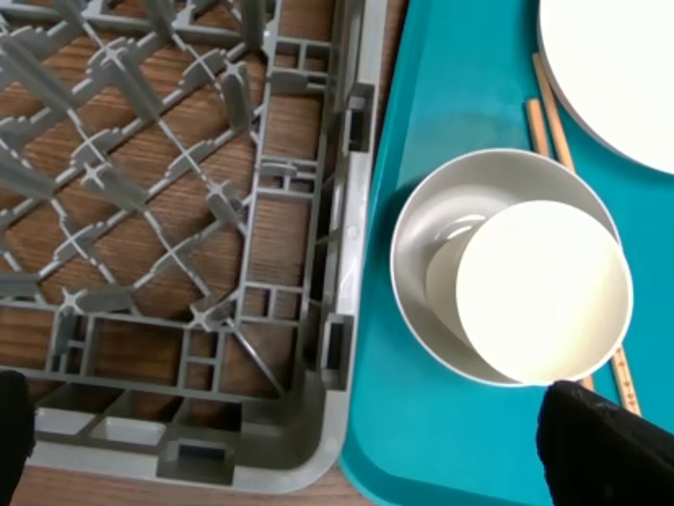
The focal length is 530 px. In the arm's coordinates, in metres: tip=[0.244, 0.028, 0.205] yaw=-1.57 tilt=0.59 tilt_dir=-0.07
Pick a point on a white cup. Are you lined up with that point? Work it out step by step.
White cup: at (542, 293)
Going straight down, the gripper lands at: (269, 325)
Offset right in the image ≈ 0.125 m
Offset up in the image ≈ 0.018 m
Image right, in the arm's axes = (cos(yaw), sin(yaw)) = (cos(-1.57), sin(-1.57)) = (0.001, -1.000)
Image up, in the arm's axes = (-sin(yaw), cos(yaw)) = (1.000, 0.001)
Move = offset right × image right + offset up × image up = 0.125 × (0.001, -1.000) + 0.018 × (1.000, 0.001) = (0.018, -0.125) m
Goal = tip + move = (0.244, 0.028) + (0.018, -0.125) = (0.262, -0.097) m
Distance to move = √(0.018² + (-0.125)²) = 0.126 m
Lined up (within 0.02 m)? 0.126 ≥ 0.02, so no
